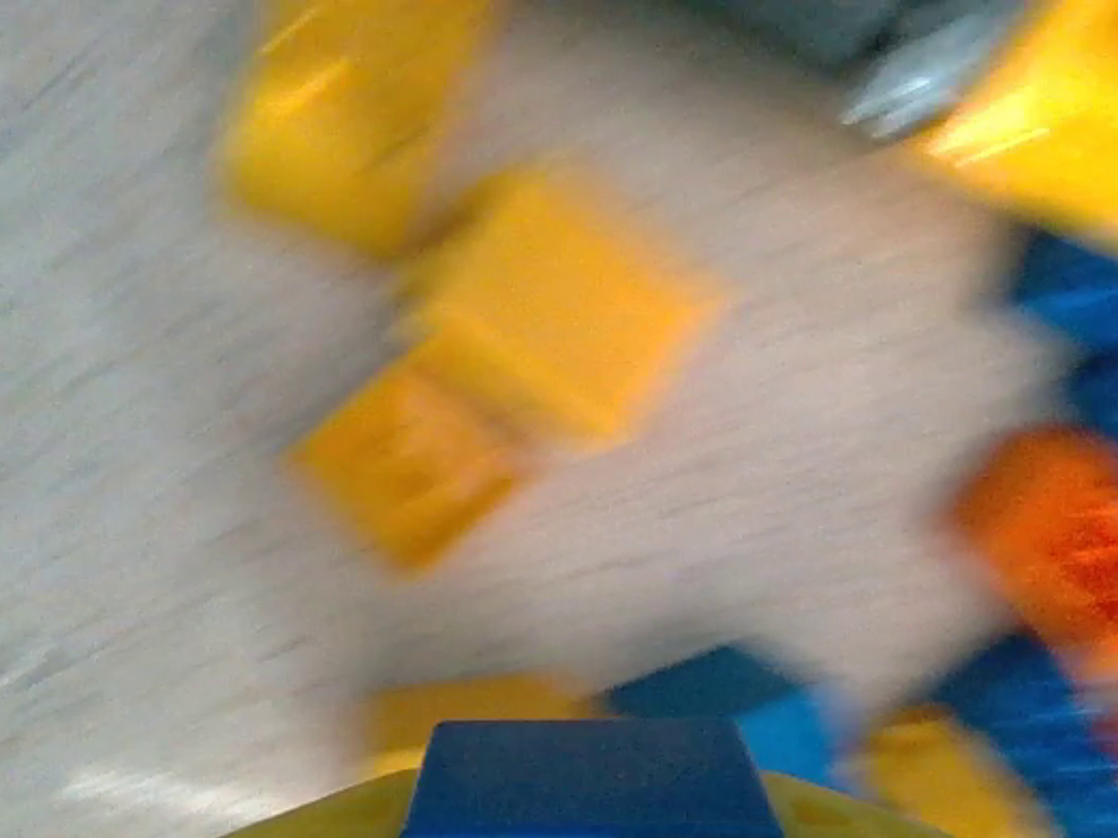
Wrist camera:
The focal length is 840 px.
To slide the blue studded plastic brick at (1010, 693) horizontally in the image until it touches the bigger yellow block at (552, 311), which way does the blue studded plastic brick at (1010, 693) move, right or left? left
Which should a helper touch first if told to work through the objects from left to right in this photo, the blue studded plastic brick at (1010, 693) or the bigger yellow block at (552, 311)? the bigger yellow block
